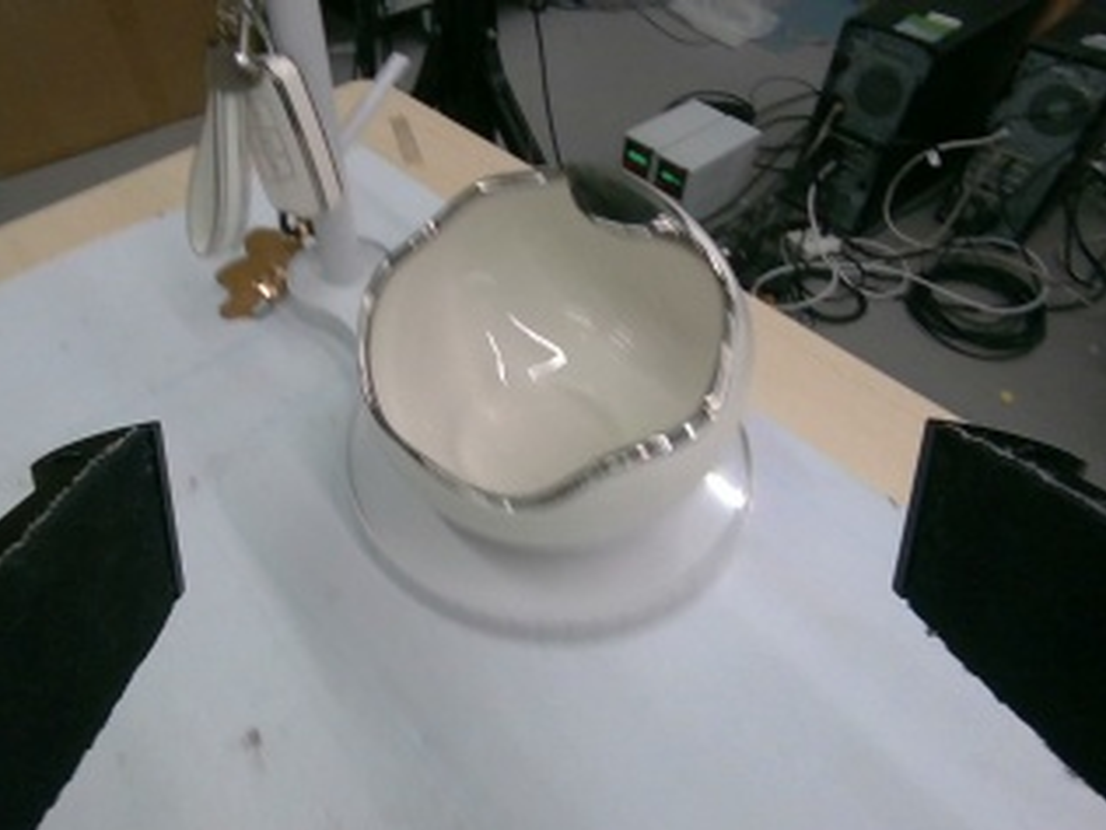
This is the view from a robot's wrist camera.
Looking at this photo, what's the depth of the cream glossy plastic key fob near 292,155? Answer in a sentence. The depth is 319 millimetres.
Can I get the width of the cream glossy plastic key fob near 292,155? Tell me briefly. 33 millimetres
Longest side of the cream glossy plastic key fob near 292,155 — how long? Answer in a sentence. I'd guess 71 millimetres.
